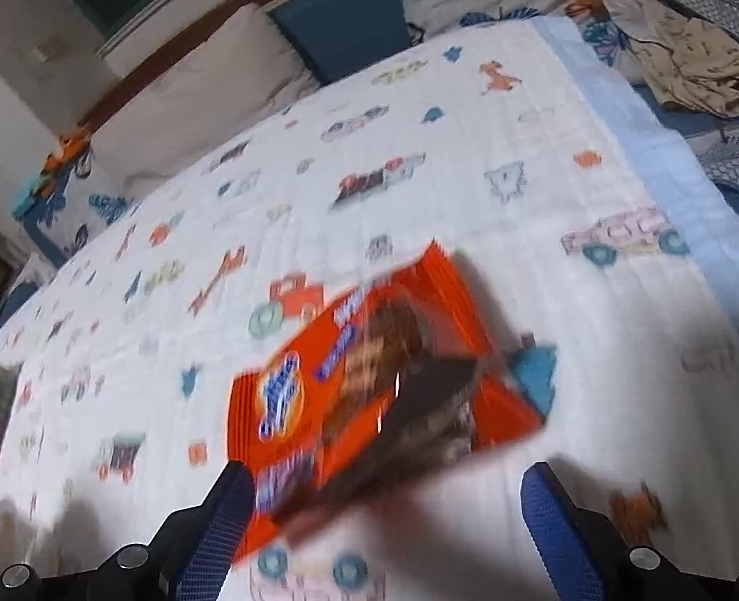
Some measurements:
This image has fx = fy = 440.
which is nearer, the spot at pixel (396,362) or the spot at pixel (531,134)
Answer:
The spot at pixel (396,362).
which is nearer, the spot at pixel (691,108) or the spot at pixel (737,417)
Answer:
The spot at pixel (737,417).
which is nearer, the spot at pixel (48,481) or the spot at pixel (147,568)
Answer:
The spot at pixel (147,568).
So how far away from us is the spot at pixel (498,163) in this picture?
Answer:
About 20.3 centimeters.
